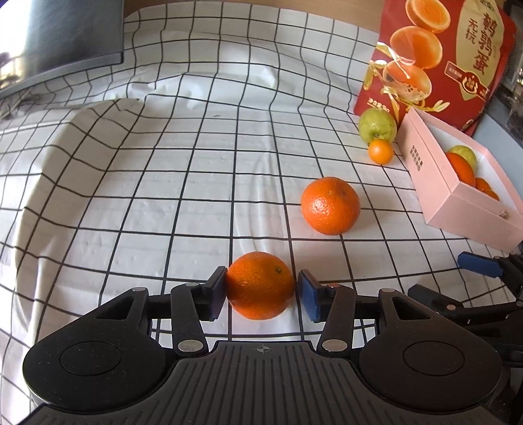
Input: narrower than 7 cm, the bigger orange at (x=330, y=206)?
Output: Yes.
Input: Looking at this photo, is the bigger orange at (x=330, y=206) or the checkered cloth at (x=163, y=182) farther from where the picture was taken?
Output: The checkered cloth.
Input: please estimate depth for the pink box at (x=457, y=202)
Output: 19.6 cm.
